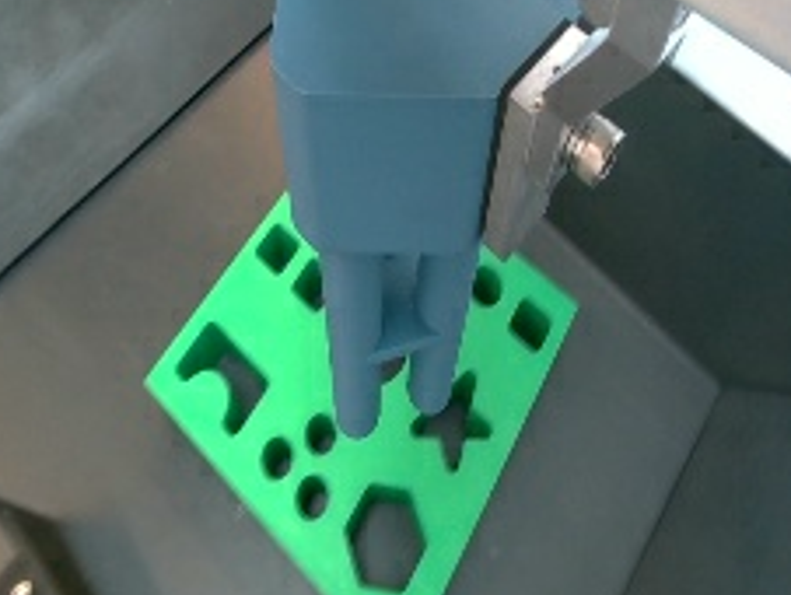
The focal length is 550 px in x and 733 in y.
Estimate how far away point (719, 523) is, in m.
0.372
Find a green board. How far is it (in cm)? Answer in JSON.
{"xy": [383, 523], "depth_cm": 40.0}
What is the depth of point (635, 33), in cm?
9.1
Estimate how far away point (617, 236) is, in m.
0.456
